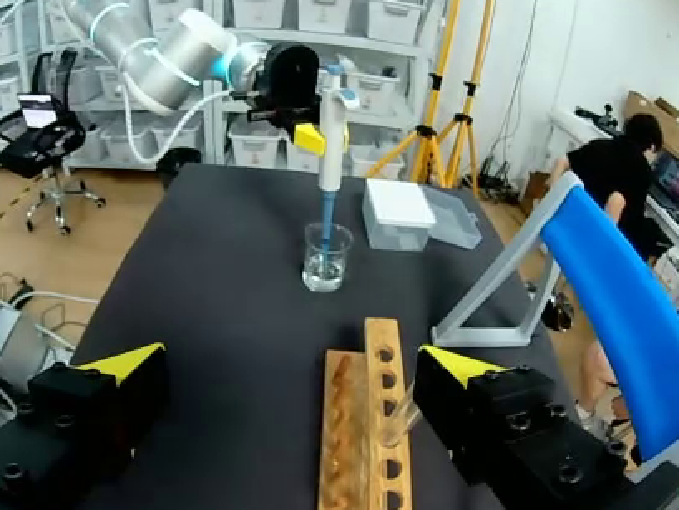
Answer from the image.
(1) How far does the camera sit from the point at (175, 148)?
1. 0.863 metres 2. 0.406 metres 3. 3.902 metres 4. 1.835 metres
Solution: 4
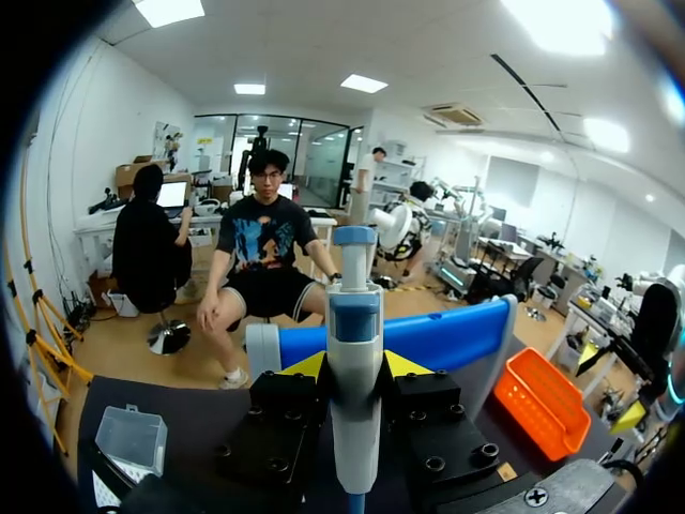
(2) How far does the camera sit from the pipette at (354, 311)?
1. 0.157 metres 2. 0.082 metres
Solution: 2
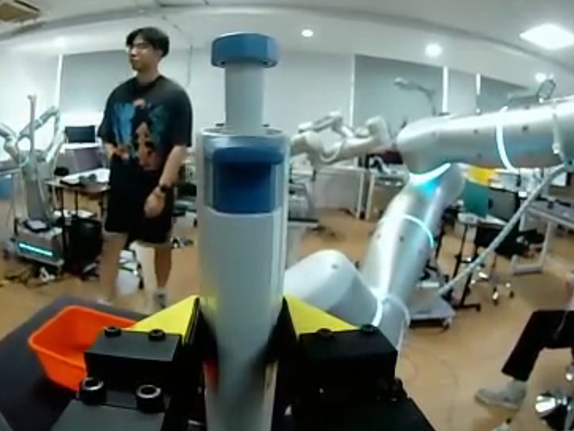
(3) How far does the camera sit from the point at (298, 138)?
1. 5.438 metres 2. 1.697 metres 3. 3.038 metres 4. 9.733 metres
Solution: 2
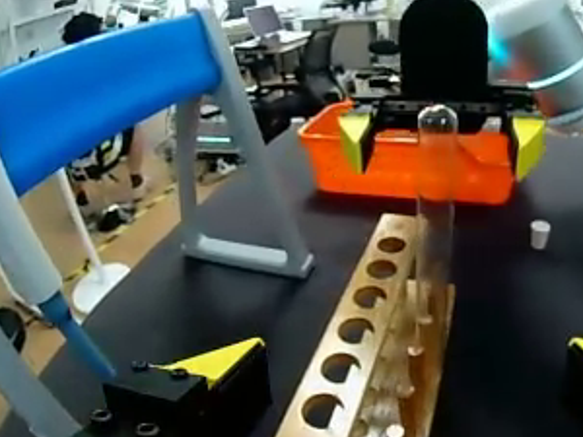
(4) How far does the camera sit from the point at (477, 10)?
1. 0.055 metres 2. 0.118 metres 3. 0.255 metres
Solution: 3
